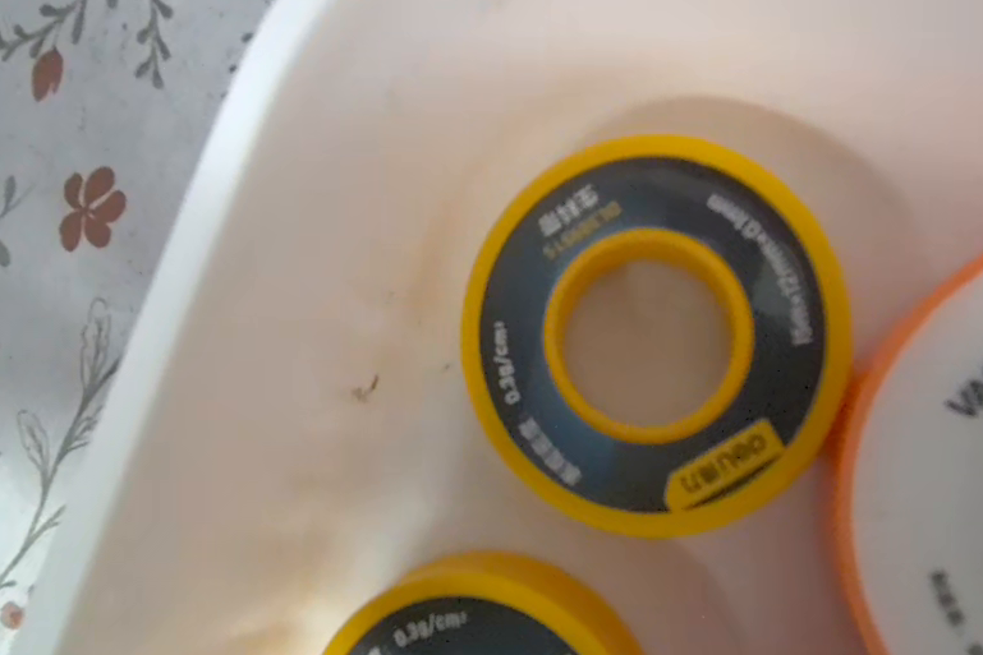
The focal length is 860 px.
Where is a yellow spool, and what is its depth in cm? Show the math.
Position in the image: (673, 202)
Opposite edges: (465, 337), (850, 337)
Size in the image = 850 − 465 = 385 px
Real size ≈ 5.3 cm
Distance = focal length × real size / size in the image = 860 × 5.3 / 385 = 11.8 cm
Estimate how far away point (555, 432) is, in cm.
12.7
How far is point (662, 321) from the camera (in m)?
0.138
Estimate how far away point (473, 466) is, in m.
0.144
